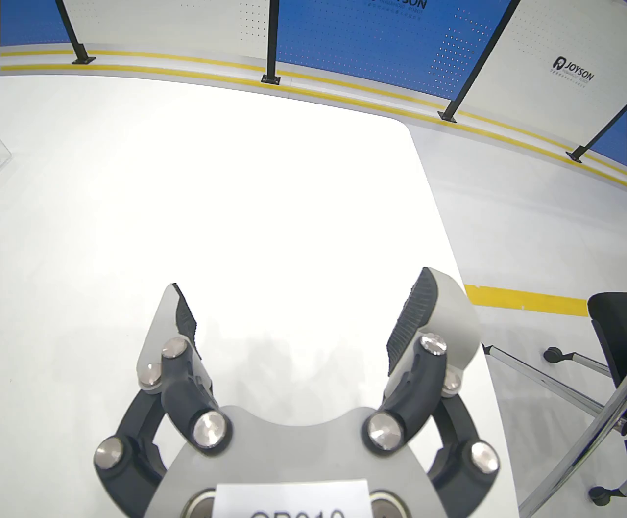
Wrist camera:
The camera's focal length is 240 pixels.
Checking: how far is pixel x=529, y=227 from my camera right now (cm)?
136.2 centimetres
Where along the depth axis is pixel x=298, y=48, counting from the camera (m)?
1.602 metres
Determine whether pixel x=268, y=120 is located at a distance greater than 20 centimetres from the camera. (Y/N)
Y
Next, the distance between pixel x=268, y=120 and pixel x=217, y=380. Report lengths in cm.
35.1 centimetres
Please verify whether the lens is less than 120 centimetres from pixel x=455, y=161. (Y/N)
N
